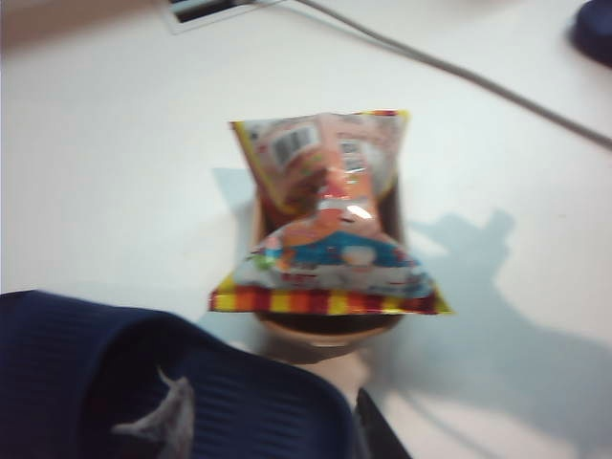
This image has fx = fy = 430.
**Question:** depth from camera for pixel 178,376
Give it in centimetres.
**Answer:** 28.6 cm

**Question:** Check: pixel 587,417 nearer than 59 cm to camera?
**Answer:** yes

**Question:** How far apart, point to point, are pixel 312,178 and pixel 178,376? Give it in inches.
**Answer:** 6.2 in

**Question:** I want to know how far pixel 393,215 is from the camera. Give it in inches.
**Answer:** 12.8 in

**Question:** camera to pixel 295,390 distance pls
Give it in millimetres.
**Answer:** 284 mm

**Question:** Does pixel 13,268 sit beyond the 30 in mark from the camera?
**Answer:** no

